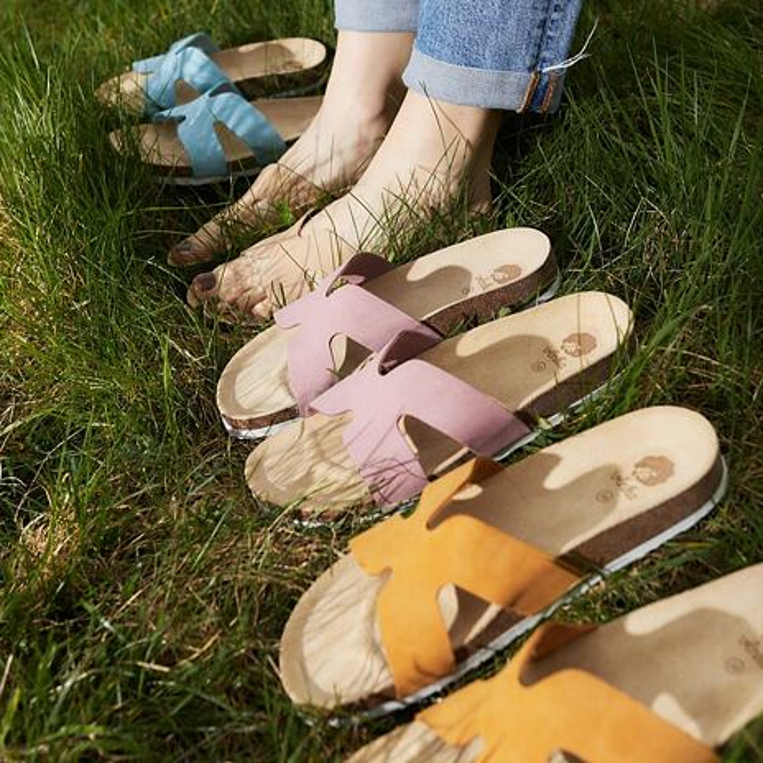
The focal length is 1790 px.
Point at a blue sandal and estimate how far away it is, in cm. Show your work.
Position in the image: (206, 71)
Edges: (97, 94), (324, 46)
Apparent size = sqrt((324 - 97)^2 + (94 - 46)^2) = 232 px
True size ≈ 19.5 cm
Depth = focal length * true size / apparent size = 1790 * 19.5 / 232 = 150.5 cm
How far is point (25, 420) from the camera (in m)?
1.15
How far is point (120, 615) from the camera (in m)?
1.02
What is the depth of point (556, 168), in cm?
127.5
